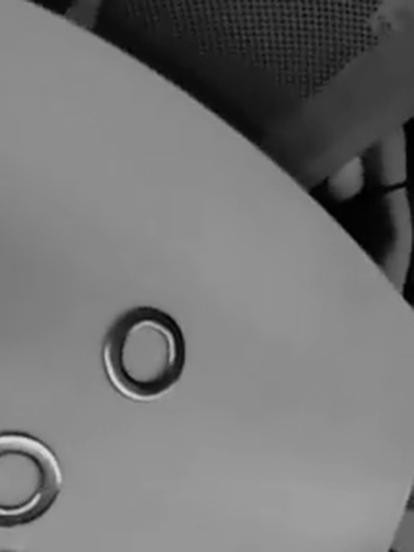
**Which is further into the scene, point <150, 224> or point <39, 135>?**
Of point <150, 224> and point <39, 135>, the more distant from the viewpoint is point <150, 224>.

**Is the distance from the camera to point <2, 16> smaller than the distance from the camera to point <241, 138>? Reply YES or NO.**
YES

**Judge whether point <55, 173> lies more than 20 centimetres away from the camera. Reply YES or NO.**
NO

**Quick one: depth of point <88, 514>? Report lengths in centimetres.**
The distance between the camera and point <88, 514> comes out to 13.5 centimetres.

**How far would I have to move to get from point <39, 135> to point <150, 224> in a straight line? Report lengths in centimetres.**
Measured point to point, point <39, 135> and point <150, 224> are 5.6 centimetres apart.

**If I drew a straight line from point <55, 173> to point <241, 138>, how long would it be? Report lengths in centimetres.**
A straight line from point <55, 173> to point <241, 138> would be 10.4 centimetres long.

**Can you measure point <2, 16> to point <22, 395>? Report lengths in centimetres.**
A string stretched from point <2, 16> to point <22, 395> would measure 15.2 centimetres.

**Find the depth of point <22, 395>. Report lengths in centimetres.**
Relative to the camera, point <22, 395> sits at a depth of 12.4 centimetres.

